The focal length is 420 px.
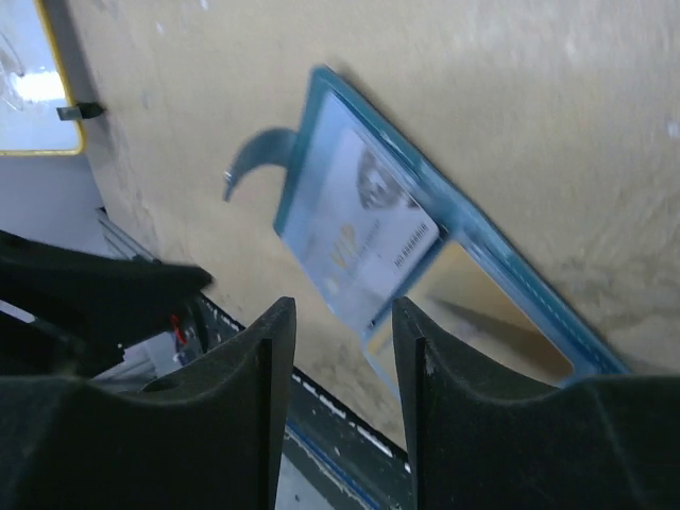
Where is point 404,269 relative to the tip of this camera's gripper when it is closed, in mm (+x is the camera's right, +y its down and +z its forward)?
(23, -13, 9)

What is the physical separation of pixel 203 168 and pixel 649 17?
26.8 centimetres

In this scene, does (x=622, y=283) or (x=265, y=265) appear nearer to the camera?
(x=622, y=283)

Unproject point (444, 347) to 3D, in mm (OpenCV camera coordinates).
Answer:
(22, 20, 95)

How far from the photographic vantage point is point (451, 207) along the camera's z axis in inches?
5.40

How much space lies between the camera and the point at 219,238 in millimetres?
322

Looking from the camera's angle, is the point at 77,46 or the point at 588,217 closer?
the point at 588,217

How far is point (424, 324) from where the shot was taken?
11.3 cm

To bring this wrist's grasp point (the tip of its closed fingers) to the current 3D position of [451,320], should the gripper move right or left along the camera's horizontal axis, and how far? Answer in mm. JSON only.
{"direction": "right", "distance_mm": 40}

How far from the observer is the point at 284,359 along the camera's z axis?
4.39 inches

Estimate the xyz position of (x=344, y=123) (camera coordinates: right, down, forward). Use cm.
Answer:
(-0.1, -5.1, 15.6)

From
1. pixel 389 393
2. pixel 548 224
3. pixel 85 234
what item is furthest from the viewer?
pixel 85 234

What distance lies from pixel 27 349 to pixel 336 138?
17.7 cm

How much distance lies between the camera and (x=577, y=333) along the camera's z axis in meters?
0.120

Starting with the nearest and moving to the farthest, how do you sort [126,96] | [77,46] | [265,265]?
1. [265,265]
2. [126,96]
3. [77,46]

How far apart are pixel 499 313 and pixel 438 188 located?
4.7cm

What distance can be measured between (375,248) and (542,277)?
6.4 centimetres

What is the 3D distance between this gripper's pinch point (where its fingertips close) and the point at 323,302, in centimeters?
8.8

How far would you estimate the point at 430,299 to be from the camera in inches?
6.24

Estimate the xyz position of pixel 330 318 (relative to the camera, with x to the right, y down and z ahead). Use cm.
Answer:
(-0.9, 3.2, 23.6)

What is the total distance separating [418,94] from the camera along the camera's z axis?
13.9 centimetres

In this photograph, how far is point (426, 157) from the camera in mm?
145

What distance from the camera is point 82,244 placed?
2.249 feet

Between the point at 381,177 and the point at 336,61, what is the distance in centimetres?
5.2

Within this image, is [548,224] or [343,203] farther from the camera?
[343,203]

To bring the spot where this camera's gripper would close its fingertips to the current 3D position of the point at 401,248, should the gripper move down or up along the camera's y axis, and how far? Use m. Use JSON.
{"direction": "up", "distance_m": 0.020}

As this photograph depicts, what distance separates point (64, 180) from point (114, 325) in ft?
1.863
